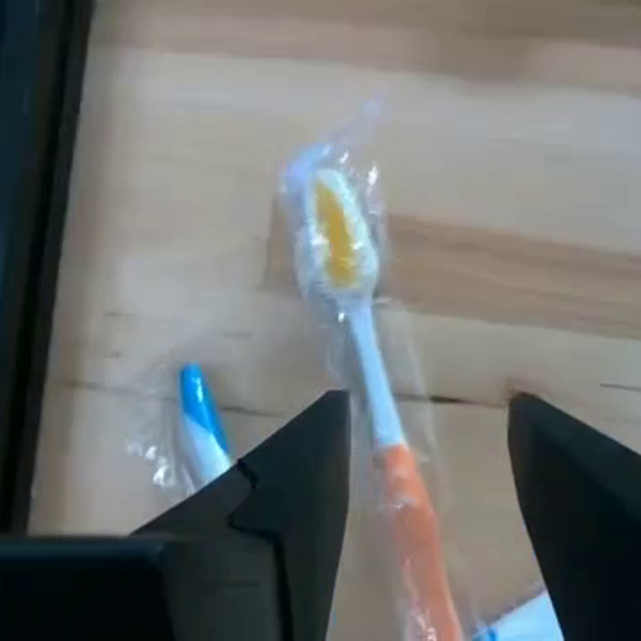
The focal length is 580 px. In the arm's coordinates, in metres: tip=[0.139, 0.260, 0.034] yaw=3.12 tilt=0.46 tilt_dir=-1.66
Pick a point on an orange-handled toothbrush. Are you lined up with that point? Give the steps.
Orange-handled toothbrush: at (369, 381)
Spot straight below the gripper: (415, 418)
Offset right in the picture: about -0.010 m
Offset up in the picture: about 0.009 m
Picture right, in the arm's axes = (cos(yaw), sin(yaw)) = (cos(3.12), sin(3.12)) = (-1.000, 0.022)
Picture up, in the arm's axes = (-sin(yaw), cos(yaw)) = (-0.022, -1.000)
Move = offset right * picture right + offset up * picture up = -0.010 * (-1.000, 0.022) + 0.009 * (-0.022, -1.000) = (0.010, -0.009) m
New position = tip + move = (0.139, 0.260) + (0.010, -0.009) = (0.149, 0.251) m
Length of the move = sqrt(0.010^2 + (-0.009)^2) = 0.013 m
Lined up (within 0.02 m)? 0.013 < 0.02, so yes
